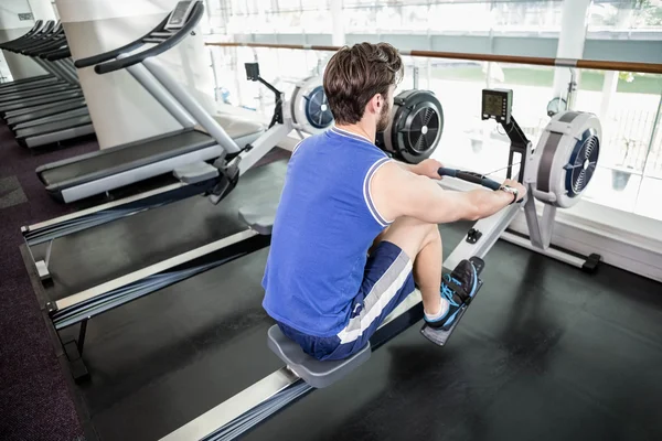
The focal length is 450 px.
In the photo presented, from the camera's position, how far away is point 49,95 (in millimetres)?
7121

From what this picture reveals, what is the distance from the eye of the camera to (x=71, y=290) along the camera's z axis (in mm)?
2730

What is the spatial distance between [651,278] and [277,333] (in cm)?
199

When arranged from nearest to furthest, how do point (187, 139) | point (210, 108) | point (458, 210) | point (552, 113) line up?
point (458, 210) < point (552, 113) < point (187, 139) < point (210, 108)

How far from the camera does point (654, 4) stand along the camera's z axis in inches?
277

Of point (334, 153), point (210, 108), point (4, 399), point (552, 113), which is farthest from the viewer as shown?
point (210, 108)

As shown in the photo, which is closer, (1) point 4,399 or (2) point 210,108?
(1) point 4,399

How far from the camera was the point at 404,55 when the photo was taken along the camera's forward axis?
3211mm

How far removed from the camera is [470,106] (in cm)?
601

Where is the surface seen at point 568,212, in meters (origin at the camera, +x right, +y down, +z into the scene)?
(1.40, -0.05, 2.65)

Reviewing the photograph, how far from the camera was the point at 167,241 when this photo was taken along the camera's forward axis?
3.24 metres

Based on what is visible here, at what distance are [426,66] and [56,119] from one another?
4942 millimetres

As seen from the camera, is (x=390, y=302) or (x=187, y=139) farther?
(x=187, y=139)

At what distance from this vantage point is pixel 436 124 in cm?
297

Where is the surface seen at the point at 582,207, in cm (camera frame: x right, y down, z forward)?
(148, -7, 267)

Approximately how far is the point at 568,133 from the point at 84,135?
5.78 meters

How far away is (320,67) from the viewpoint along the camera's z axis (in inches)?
163

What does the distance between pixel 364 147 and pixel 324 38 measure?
44.4 feet

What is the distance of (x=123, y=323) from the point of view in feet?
7.84

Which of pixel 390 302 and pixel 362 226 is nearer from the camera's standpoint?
pixel 362 226

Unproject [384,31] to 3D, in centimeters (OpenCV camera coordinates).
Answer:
(159, -564, 1346)

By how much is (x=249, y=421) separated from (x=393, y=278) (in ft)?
2.04

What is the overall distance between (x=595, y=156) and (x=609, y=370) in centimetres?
104
